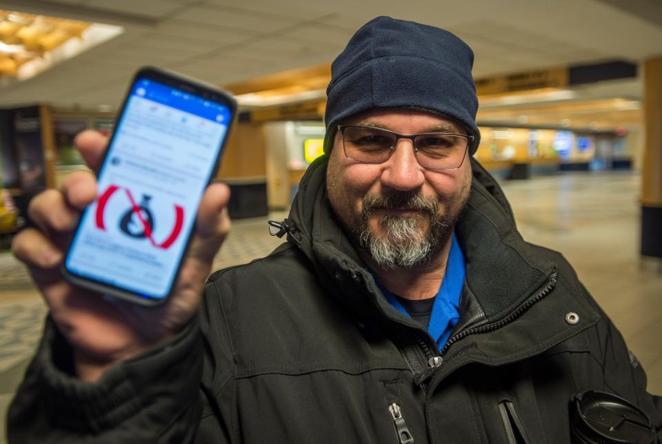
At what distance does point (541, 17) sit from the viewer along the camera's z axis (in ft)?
15.5

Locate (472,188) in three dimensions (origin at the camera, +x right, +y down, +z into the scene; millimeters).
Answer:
(416, -99, 1407)

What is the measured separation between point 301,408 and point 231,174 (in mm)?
13403

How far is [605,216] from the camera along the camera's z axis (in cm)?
1079

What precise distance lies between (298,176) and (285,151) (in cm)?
109

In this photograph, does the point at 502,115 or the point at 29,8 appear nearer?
the point at 29,8

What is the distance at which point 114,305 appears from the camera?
661mm

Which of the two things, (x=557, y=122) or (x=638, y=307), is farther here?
(x=557, y=122)

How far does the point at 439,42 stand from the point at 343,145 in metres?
0.36

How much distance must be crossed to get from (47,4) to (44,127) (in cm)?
900

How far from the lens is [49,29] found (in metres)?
5.97

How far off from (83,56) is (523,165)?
23412 mm

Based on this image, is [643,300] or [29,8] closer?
[29,8]

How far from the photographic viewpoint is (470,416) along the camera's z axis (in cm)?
97

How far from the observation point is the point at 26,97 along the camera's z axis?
10.4 meters

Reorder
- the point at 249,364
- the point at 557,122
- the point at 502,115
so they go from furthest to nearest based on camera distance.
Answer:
1. the point at 557,122
2. the point at 502,115
3. the point at 249,364

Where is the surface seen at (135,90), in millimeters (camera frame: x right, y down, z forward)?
(-292, -196, 711)

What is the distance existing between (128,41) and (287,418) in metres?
5.65

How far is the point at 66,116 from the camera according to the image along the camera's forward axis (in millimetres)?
13109

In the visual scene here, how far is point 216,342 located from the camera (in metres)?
0.99

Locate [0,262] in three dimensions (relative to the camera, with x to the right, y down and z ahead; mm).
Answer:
(-5755, 702, 8297)

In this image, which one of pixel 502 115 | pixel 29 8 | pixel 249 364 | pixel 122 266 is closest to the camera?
pixel 122 266

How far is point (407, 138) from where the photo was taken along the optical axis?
1131 millimetres
